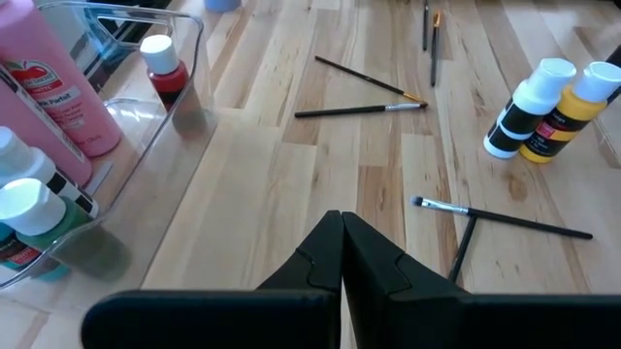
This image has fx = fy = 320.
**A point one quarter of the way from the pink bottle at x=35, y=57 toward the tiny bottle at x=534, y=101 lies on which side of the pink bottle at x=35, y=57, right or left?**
right

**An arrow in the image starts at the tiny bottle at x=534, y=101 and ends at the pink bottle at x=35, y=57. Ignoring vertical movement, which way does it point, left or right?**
left

